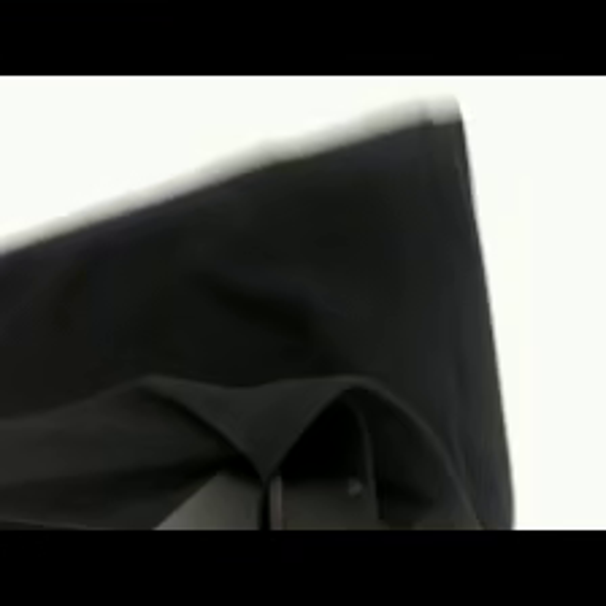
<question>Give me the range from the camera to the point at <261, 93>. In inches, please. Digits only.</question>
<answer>10.8</answer>
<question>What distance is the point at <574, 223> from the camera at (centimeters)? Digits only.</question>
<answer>21.9</answer>
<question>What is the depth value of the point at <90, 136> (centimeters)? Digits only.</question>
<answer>32.1</answer>
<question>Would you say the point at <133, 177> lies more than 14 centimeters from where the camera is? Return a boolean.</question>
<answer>True</answer>
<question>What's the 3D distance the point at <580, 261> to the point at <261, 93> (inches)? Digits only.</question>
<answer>5.9</answer>
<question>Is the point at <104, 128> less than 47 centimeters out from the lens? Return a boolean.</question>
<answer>True</answer>
